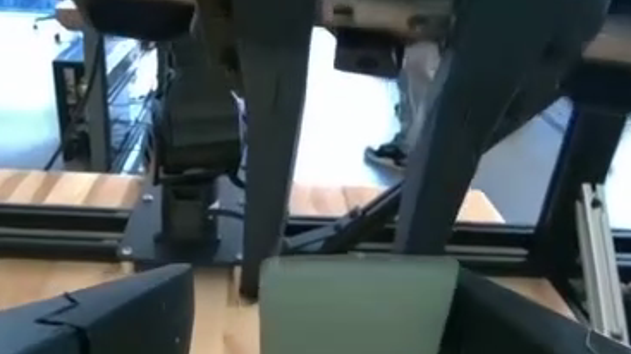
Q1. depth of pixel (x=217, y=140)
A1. 48.3 centimetres

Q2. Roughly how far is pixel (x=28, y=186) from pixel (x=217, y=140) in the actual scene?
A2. 29.9 centimetres

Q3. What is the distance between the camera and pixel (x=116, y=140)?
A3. 214.7 centimetres

